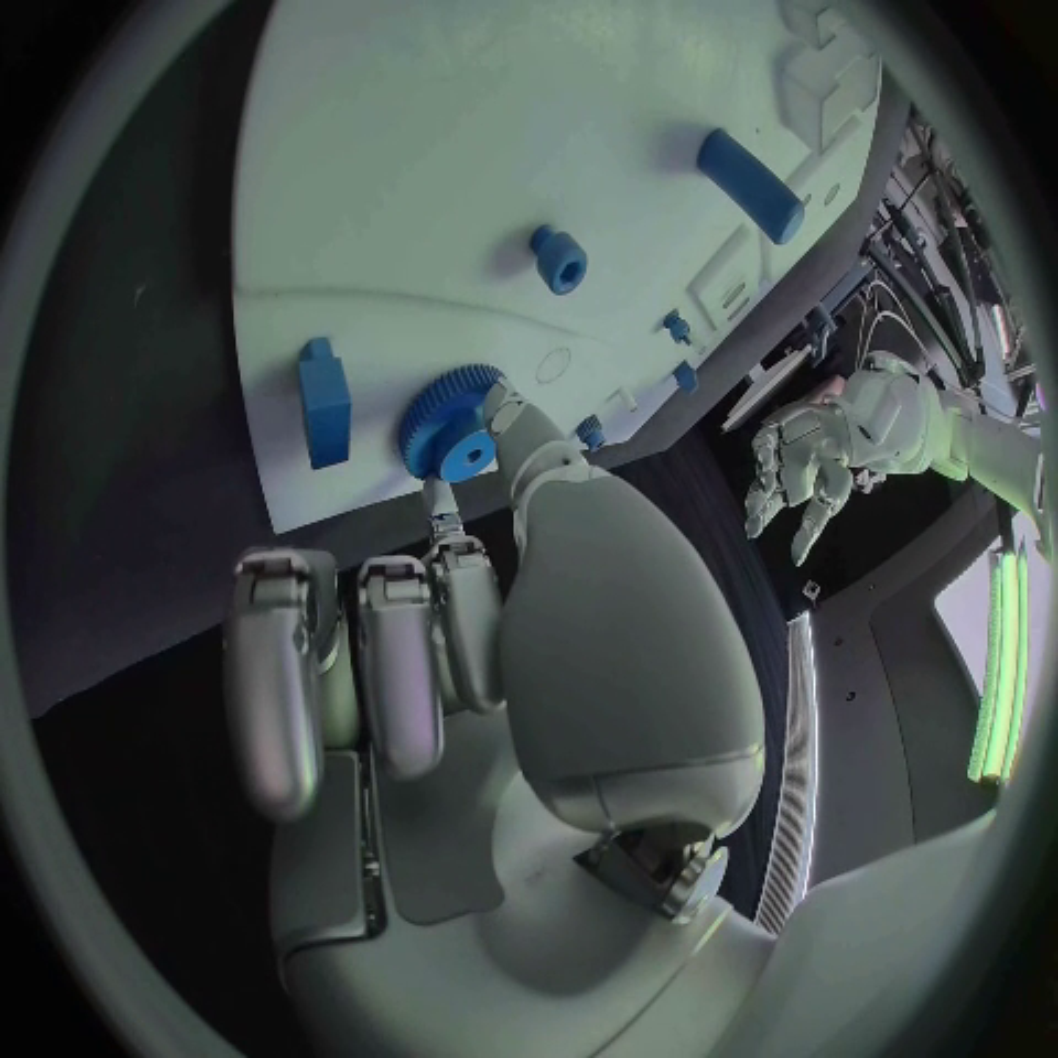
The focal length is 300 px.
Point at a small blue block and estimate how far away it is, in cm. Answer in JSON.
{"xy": [325, 391], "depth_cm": 6.4}
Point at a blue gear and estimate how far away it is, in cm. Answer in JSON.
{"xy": [441, 430], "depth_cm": 12.3}
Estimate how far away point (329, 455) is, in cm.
7.5
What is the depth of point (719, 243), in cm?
12.4
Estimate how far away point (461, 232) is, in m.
0.063
